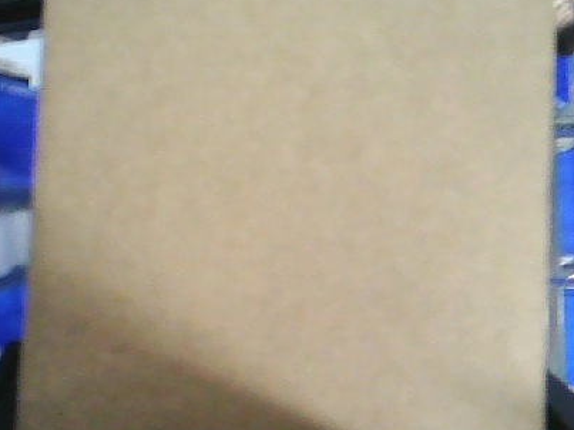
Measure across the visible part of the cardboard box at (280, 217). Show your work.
Real size ≈ 5.7 cm
Endpoints: (34, 211), (548, 224)
Size in the image = √((548 - 34)² + (224 - 211)²) = 514 px
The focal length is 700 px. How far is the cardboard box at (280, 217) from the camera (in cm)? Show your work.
Depth = focal length · real size / size in the image = 700 · 5.7 / 514 = 7.8 cm
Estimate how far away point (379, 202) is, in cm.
7.8
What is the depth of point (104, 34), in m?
0.081
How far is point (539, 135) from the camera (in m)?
0.077
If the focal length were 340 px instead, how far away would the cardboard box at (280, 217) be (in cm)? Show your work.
Depth = focal length · real size / size in the image = 340 · 5.7 / 514 = 3.8 cm
